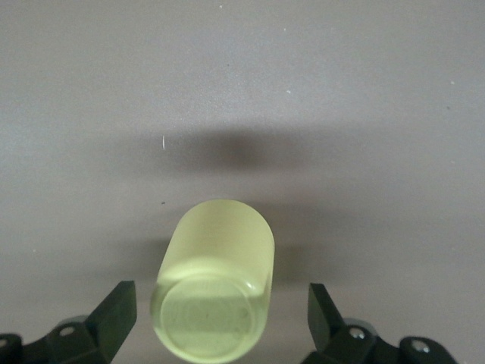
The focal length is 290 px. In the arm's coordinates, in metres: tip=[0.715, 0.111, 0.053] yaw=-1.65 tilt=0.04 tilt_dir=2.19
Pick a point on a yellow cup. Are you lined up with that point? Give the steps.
Yellow cup: pixel (209, 307)
Going straight down, the gripper lands at: (225, 289)
Gap right in the image ≈ -0.005 m
Gap up in the image ≈ 0.007 m (measured parallel to the ground, though from here the point appears below the landing spot)
Image right, in the arm's axes = (cos(yaw), sin(yaw)) = (cos(-1.65), sin(-1.65)) = (-0.079, -0.997)
Image up, in the arm's axes = (-sin(yaw), cos(yaw)) = (0.997, -0.079)
Move = gap right * image right + gap up * image up = -0.005 * (-0.079, -0.997) + 0.007 * (0.997, -0.079) = (0.007, 0.004) m
New position = tip + move = (0.715, 0.111) + (0.007, 0.004) = (0.722, 0.115) m
Length of the move = sqrt(0.007^2 + 0.004^2) = 0.008 m
Lined up (within 0.02 m)? 0.008 < 0.02, so yes
